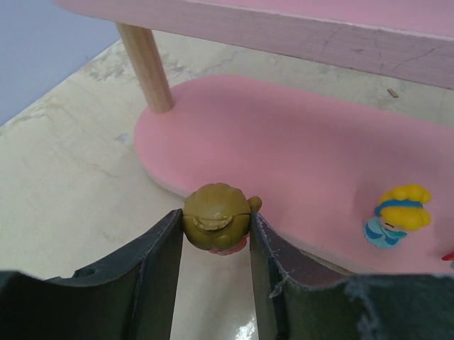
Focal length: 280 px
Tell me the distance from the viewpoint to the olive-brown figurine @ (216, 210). 12.8cm.
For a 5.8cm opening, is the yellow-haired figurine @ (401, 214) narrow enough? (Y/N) Y.
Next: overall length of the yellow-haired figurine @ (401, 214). 5.6cm.
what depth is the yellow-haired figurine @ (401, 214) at 17.2cm.
